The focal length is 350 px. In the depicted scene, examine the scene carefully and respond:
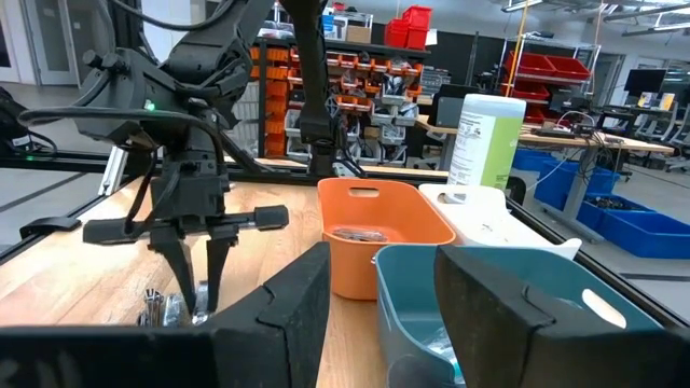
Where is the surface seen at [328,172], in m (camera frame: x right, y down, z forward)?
(-0.039, -0.047, 0.731)

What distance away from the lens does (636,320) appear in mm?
275

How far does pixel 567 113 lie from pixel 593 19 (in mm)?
2318

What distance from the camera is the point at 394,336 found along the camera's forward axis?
0.809 feet

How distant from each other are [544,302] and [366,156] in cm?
241.8

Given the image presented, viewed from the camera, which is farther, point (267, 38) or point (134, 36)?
point (267, 38)

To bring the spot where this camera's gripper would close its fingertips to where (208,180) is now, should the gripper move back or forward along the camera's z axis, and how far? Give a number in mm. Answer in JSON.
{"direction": "forward", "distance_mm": 192}

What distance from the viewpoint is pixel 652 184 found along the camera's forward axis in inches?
159.35

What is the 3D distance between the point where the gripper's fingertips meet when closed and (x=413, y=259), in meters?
0.247

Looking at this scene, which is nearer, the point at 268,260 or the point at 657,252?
the point at 268,260

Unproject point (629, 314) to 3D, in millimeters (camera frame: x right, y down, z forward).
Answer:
(229, 96, 281)

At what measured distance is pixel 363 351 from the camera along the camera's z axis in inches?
12.44

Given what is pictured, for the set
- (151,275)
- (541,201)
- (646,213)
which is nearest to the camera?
(151,275)

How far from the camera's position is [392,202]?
54.3 centimetres

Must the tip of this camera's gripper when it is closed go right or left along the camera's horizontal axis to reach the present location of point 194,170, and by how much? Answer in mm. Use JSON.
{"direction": "left", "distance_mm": 144}

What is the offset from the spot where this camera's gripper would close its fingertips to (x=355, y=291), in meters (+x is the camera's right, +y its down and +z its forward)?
(-0.002, 0.084, 0.264)

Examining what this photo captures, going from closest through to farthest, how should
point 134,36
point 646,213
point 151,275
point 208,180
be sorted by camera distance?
1. point 208,180
2. point 151,275
3. point 134,36
4. point 646,213

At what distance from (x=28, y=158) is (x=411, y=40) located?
6.512 feet

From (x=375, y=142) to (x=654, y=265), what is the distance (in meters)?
2.127

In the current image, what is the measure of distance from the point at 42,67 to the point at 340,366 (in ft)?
19.389

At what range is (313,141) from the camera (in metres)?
0.700

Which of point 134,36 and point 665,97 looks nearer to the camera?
point 134,36

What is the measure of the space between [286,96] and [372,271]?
2.459 m

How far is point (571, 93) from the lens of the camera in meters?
3.187

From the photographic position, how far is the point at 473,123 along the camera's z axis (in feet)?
2.046

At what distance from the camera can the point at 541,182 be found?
11.071 feet

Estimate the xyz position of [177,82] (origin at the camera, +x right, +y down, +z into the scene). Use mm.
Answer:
(-160, -107, 327)
